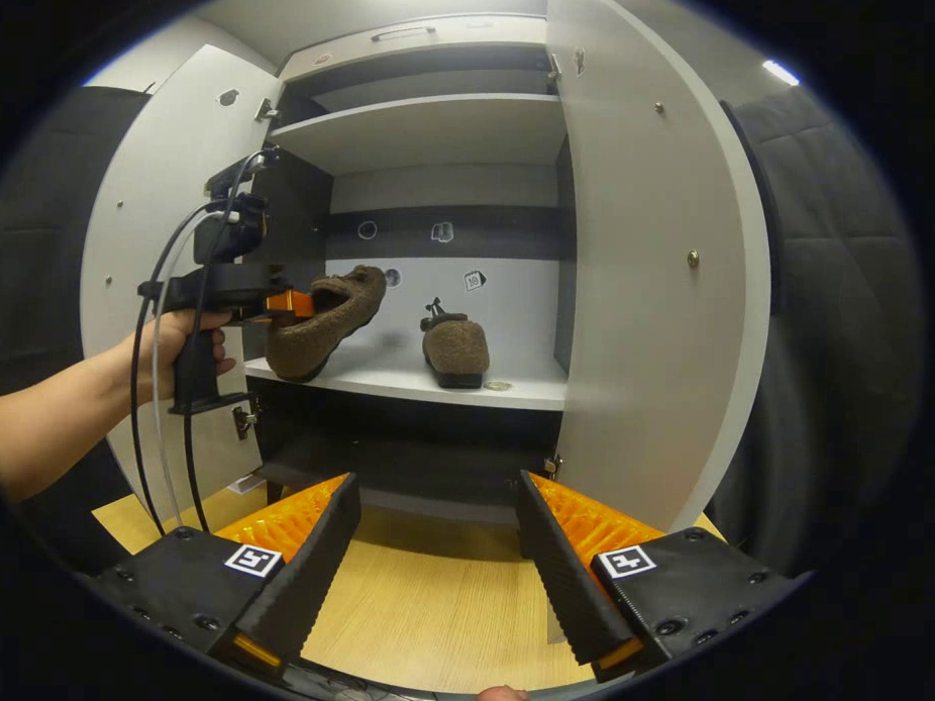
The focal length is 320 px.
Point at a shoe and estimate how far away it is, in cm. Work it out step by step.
Pixel: (454, 345)
Edges: (423, 346), (484, 340)
Apparent span = sqrt((484 - 423)^2 + (346 - 340)^2) = 61 px
True span ≈ 7.8 cm
Distance = focal length * true span / apparent span = 320 * 7.8 / 61 = 40.9 cm
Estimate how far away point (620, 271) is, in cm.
22.1
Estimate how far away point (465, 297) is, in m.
0.64
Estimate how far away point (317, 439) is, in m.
0.57
